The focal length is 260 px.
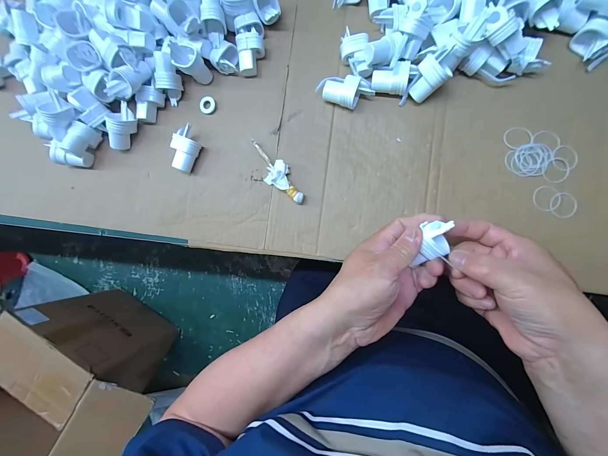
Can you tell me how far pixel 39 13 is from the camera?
0.36 metres

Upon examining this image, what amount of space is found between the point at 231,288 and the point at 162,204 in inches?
31.00

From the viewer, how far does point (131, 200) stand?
377 millimetres

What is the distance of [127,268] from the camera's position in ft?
3.83

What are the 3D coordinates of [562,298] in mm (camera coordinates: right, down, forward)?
(205, 56, 209)

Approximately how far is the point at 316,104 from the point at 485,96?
0.21 meters

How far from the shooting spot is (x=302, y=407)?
0.28 meters

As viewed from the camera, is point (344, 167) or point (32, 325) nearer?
point (344, 167)

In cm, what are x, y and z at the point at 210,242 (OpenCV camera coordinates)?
(-13.2, 2.1, 36.9)

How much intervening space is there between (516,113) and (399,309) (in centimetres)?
28.8

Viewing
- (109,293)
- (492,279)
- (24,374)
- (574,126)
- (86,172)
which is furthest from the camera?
(109,293)

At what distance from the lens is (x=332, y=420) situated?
26.2cm

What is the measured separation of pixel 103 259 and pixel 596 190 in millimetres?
1534

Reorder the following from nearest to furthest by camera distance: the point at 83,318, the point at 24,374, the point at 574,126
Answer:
the point at 574,126 < the point at 24,374 < the point at 83,318

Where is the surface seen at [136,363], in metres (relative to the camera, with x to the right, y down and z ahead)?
(-0.642, 0.519, 1.014)

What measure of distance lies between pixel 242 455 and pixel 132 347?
2.891 ft

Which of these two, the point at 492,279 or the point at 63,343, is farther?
the point at 63,343

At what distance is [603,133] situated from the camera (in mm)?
314

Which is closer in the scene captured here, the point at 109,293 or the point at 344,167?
the point at 344,167

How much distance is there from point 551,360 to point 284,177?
0.32 meters

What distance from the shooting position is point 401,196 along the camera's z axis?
1.119ft

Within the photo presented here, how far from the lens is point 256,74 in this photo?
14.44 inches

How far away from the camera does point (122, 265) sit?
3.854ft
